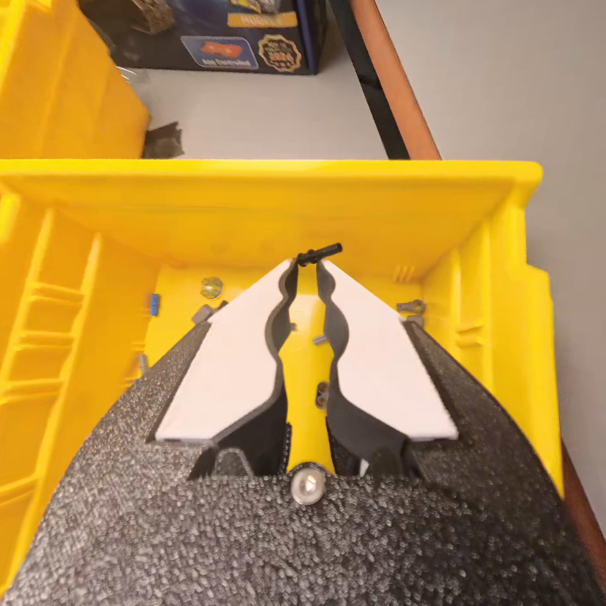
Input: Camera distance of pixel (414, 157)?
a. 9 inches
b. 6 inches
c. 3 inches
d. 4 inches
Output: b
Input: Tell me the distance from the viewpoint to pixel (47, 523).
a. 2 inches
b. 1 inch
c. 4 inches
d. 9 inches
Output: a
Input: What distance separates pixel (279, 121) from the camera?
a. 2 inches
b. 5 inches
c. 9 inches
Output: c
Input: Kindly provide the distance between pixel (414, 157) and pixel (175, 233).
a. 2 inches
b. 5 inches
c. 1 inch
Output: b
